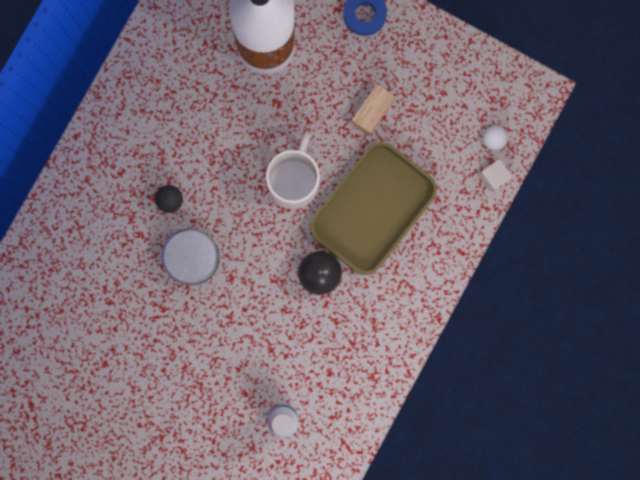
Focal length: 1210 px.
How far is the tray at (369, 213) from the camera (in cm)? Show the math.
Real span ~ 18.4 cm
Edge pixels: (336, 255), (411, 161)
Span in the image = sqrt((411 - 336)**2 + (255 - 161)**2) = 120 px
Distance from the camera = focal length * real span / span in the image = 1210 * 18.4 / 120 = 185.5 cm
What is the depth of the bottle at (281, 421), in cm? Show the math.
Real span ~ 4.2 cm
Edge pixels: (268, 421), (297, 421)
Span in the image = 297 - 268 = 29 px
Distance from the camera = focal length * real span / span in the image = 1210 * 4.2 / 29 = 175.2 cm
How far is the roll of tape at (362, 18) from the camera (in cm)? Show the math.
Real span ~ 6.3 cm
Edge pixels: (344, 18), (385, 18)
Span in the image = 385 - 344 = 41 px
Distance from the camera = focal length * real span / span in the image = 1210 * 6.3 / 41 = 185.9 cm
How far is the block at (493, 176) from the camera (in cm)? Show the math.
Real span ~ 3.8 cm
Edge pixels: (485, 182), (505, 168)
Span in the image = sqrt((505 - 485)**2 + (182 - 168)**2) = 24 px
Distance from the camera = focal length * real span / span in the image = 1210 * 3.8 / 24 = 191.6 cm
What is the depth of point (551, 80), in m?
1.87
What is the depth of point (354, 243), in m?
1.84
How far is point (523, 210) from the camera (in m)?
2.66
